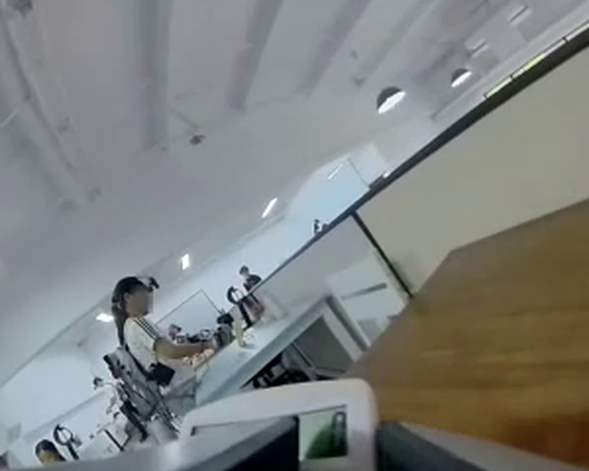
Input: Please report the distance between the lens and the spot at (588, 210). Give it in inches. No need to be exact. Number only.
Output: 15
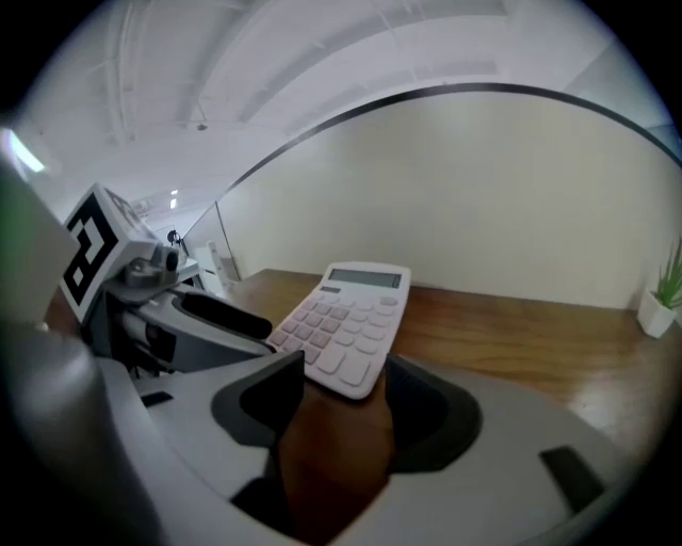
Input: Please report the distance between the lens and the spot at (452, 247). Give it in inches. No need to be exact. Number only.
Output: 7
